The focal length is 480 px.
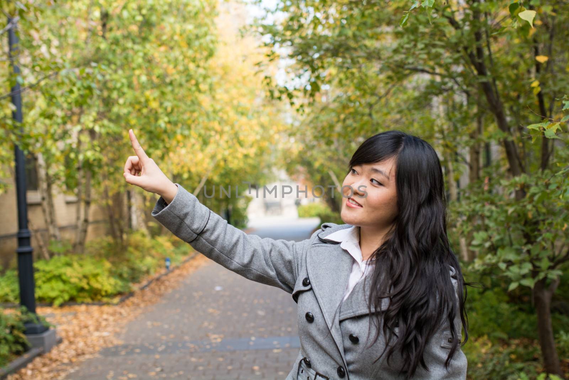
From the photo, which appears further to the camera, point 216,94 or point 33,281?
point 216,94

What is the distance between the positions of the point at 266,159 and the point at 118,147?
14348 mm

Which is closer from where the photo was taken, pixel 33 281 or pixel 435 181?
pixel 435 181

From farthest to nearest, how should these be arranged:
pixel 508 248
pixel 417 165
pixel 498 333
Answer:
pixel 498 333 > pixel 508 248 > pixel 417 165

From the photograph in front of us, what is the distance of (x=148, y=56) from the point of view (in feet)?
29.5

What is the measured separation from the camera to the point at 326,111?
775 cm

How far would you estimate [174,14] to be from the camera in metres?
9.81

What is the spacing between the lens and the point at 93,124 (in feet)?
26.3

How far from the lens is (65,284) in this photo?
9.39 metres

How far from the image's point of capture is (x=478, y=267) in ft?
13.4

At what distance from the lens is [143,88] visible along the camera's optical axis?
8.80 m

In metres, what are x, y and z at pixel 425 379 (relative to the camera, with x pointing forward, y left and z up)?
(1.76, -0.51, -0.69)

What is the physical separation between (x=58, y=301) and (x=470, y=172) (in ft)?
25.4

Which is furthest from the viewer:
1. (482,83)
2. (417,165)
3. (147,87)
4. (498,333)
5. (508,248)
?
(147,87)

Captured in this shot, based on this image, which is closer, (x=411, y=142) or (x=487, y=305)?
(x=411, y=142)

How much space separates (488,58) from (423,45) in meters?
1.64

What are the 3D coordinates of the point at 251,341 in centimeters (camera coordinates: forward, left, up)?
(735, 50, -230)

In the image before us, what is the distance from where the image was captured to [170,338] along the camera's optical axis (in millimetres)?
7523

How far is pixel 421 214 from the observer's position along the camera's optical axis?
183 centimetres

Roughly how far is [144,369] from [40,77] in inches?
182

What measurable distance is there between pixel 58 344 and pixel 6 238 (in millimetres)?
6191

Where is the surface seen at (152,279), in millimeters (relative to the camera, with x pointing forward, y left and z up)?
(12172, 3325, -2244)

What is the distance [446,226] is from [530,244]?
2.57 meters
